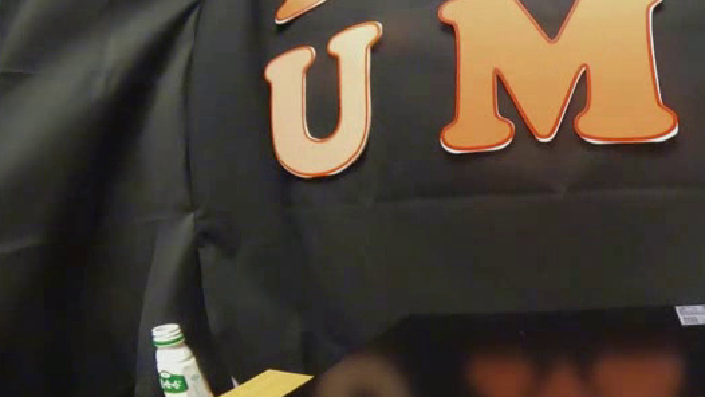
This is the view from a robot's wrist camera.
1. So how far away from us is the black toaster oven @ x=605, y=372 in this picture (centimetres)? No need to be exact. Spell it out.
seventeen centimetres
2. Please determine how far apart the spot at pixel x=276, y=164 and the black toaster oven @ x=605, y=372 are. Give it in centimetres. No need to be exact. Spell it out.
seventy-six centimetres
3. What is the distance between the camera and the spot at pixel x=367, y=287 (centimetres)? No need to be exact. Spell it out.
seventy-two centimetres
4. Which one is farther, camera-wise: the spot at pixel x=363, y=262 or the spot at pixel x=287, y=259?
the spot at pixel x=287, y=259
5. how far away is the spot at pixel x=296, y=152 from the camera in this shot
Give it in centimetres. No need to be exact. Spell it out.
eighty-one centimetres
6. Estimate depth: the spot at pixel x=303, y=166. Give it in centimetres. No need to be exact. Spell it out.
eighty centimetres
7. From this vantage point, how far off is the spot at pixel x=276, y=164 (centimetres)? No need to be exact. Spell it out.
eighty-six centimetres
